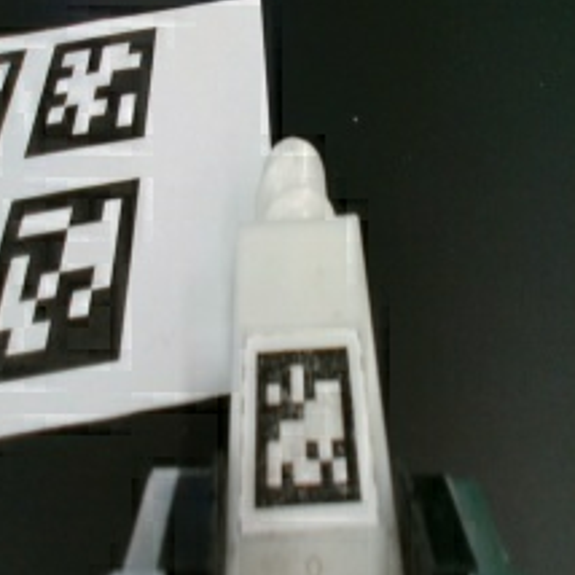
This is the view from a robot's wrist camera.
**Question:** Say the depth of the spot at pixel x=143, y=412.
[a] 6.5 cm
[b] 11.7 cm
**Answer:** [b] 11.7 cm

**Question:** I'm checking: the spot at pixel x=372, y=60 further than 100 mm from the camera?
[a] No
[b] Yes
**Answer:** [b] Yes

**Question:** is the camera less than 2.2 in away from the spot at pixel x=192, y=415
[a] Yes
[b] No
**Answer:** [b] No

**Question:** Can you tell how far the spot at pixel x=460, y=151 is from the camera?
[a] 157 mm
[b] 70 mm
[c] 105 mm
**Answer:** [a] 157 mm

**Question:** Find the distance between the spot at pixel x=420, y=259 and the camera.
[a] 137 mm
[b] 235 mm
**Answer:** [a] 137 mm

